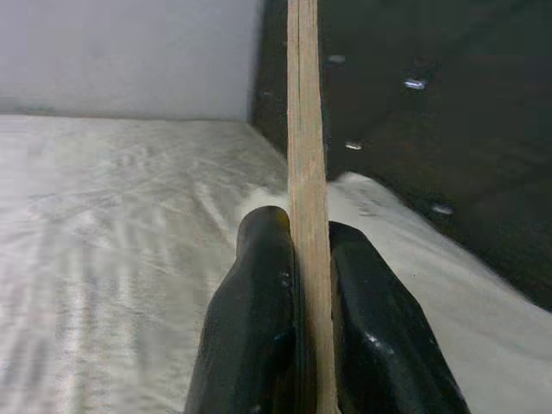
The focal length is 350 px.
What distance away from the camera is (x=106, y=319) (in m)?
0.52

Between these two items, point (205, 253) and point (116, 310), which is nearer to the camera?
point (116, 310)

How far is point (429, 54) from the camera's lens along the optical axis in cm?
63.0

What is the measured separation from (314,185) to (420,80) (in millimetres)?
664

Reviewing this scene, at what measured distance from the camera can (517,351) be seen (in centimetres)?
37.6

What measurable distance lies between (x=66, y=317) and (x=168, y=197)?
37.9cm

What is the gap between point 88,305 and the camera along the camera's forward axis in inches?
20.90

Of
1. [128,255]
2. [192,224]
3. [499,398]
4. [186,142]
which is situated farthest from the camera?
[186,142]

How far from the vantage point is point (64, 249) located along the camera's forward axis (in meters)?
0.62

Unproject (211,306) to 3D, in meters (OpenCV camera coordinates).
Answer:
(-0.012, 0.018, 0.064)

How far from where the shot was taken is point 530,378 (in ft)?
1.17

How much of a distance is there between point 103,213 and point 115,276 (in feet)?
0.66

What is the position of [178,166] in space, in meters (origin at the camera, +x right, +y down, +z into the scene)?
(-0.272, -0.109, 0.974)

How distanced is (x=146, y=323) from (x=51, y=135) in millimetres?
766

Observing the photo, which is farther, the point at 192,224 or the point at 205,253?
the point at 192,224

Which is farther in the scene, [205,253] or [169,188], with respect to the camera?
[169,188]

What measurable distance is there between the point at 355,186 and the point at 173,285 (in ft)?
1.26

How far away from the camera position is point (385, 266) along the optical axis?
7.2cm

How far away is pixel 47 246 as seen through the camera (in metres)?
0.63

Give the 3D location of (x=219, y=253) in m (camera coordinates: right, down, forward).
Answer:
(-0.113, 0.092, 0.691)

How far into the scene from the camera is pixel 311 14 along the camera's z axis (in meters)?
0.10

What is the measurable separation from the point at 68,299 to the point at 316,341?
0.58 metres

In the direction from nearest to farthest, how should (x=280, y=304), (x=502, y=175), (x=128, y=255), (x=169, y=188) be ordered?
1. (x=280, y=304)
2. (x=502, y=175)
3. (x=128, y=255)
4. (x=169, y=188)
